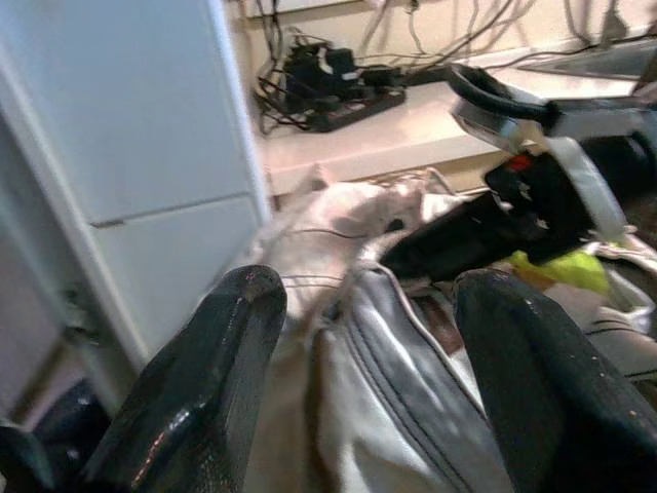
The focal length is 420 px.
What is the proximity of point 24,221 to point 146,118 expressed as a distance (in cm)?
13.5

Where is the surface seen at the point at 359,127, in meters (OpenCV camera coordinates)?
(0.054, -0.229, 0.797)

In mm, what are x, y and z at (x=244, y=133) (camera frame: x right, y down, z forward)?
(-63, -82, 300)

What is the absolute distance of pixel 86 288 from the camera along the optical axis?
343 millimetres

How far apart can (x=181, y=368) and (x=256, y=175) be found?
10.54 inches

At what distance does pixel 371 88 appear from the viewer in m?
0.890

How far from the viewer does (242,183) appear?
316 millimetres

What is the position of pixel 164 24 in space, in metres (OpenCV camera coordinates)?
(-0.105, -0.140, 0.259)

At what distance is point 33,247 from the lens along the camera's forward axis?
0.325 meters

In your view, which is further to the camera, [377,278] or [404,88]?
[404,88]

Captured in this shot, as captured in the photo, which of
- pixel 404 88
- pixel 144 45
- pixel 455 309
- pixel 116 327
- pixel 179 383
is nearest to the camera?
pixel 179 383

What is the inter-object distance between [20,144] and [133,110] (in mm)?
87

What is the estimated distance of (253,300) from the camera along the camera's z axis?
0.265ft

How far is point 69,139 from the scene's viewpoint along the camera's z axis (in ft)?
0.886

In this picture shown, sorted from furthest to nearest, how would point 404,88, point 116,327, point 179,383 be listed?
point 404,88, point 116,327, point 179,383

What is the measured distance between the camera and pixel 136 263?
1.059 ft

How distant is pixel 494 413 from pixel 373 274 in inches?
5.54

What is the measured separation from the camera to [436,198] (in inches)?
11.27

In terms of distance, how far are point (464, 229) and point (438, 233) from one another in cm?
1.4

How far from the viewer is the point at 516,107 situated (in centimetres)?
16.3

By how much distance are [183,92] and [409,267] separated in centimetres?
18.9

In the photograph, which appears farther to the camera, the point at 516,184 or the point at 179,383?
the point at 516,184

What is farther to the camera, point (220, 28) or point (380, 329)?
point (220, 28)
